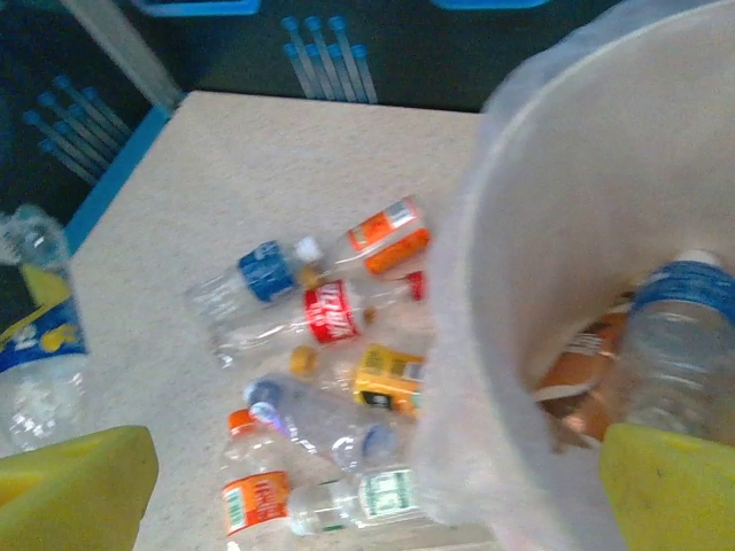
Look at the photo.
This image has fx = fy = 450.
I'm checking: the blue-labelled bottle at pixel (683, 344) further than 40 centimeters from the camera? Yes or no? no
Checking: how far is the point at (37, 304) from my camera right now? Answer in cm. approximately 32.3 centimeters
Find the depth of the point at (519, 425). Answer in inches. approximately 5.6 inches
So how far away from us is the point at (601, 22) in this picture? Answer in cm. approximately 19.9 centimeters
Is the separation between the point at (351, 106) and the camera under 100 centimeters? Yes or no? yes
